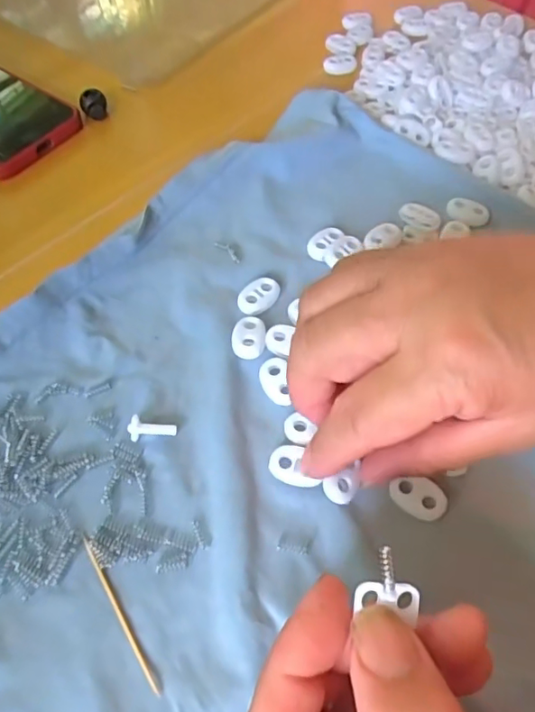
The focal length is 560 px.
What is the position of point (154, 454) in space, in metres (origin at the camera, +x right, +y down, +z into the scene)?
(-0.046, 0.040, 0.225)

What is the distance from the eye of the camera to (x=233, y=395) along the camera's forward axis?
0.239 m

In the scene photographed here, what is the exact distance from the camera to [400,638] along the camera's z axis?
140mm

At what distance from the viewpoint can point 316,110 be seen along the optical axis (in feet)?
1.081

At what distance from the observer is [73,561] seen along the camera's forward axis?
20.3 centimetres

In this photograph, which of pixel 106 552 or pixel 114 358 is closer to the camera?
pixel 106 552

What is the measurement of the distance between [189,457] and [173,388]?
3.3cm

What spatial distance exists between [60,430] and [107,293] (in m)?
0.074

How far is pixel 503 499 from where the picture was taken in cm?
21.5

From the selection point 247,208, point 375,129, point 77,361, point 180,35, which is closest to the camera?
point 77,361

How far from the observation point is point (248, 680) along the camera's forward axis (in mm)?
183

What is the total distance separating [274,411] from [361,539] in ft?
0.204

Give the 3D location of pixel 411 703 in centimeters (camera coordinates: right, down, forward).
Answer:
(3.3, 7.9, 12.5)

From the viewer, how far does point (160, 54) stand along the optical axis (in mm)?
720

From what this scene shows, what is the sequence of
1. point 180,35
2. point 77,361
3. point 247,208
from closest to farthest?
point 77,361 → point 247,208 → point 180,35

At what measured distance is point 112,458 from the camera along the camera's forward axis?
0.224m

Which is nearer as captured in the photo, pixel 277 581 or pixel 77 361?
pixel 277 581

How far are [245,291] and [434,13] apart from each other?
28.5cm

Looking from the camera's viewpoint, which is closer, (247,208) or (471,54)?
(247,208)

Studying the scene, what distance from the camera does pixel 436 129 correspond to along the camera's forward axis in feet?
1.071

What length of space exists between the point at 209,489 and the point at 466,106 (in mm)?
278

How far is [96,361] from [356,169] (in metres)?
0.182

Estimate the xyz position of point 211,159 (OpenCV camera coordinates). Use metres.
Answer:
(-0.030, -0.106, 0.301)
